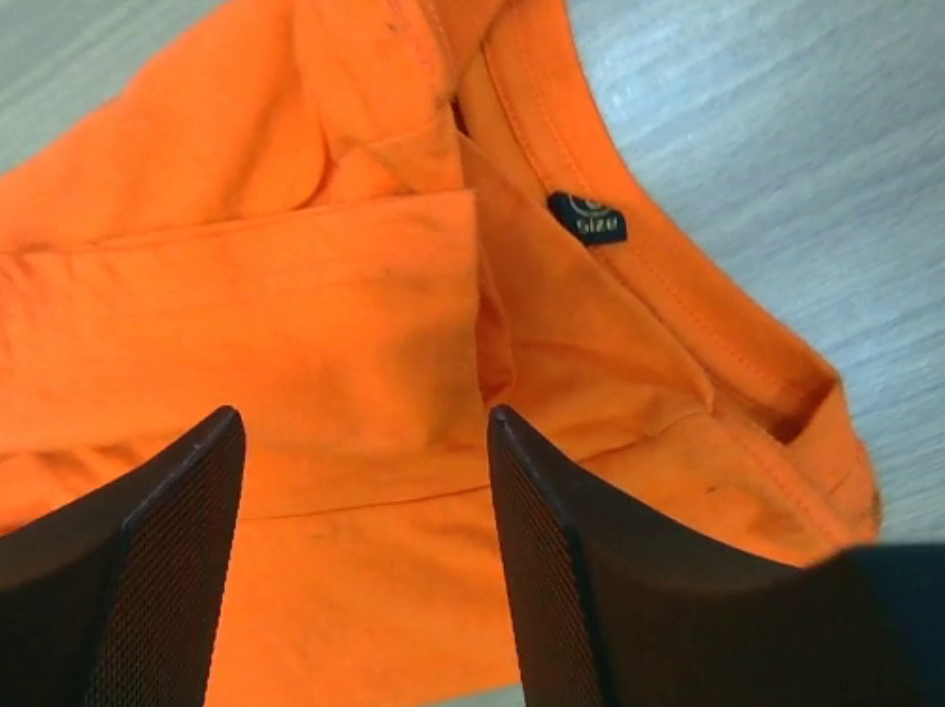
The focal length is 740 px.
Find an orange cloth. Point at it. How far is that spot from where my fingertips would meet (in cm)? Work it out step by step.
Where the fingertips would meet: pixel (361, 424), depth: about 14.9 cm
Orange cloth: pixel (270, 232), depth: about 20.8 cm
Forward = object depth - fingertip depth = 20.8 - 14.9 = 5.9 cm
Right of the fingertips: about -2.8 cm
Down from the fingertips: about -4.6 cm
Distance = sqrt(forward^2 + right^2 + down^2) = sqrt(5.9^2 + (-2.8)^2 + (-4.6)^2) = 8.0 cm
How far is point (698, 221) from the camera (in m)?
0.20
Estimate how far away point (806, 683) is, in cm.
4.2
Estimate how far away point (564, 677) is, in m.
0.09
